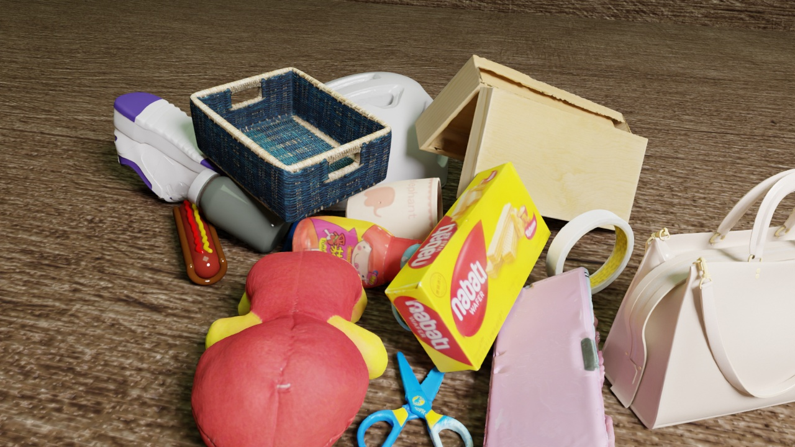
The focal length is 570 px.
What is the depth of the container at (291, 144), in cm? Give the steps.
Opposite edges: (195, 137), (391, 137)
Physical span ≈ 21.8 cm
Span in the image = 391 - 195 = 196 px
Depth = focal length · physical span / span in the image = 570 · 21.8 / 196 = 63.4 cm
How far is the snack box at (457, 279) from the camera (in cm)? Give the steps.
Opposite edges: (533, 201), (420, 343)
Physical span ≈ 16.5 cm
Span in the image = √((533 - 420)² + (343 - 201)²) = 181 px
Depth = focal length · physical span / span in the image = 570 · 16.5 / 181 = 52.0 cm
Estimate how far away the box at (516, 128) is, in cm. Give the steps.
Opposite edges: (421, 114), (635, 195)
Physical span ≈ 27.5 cm
Span in the image = √((635 - 421)² + (195 - 114)²) = 229 px
Depth = focal length · physical span / span in the image = 570 · 27.5 / 229 = 68.4 cm
